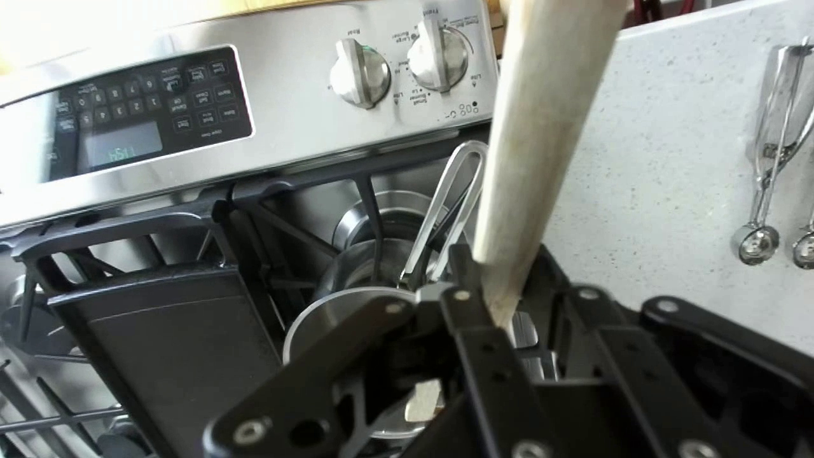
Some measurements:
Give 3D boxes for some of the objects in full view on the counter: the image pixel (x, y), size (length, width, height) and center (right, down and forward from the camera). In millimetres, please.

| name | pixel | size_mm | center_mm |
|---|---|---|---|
| metal cookie scoop | [757, 241] | [195, 52, 30] | [337, -62, 420] |

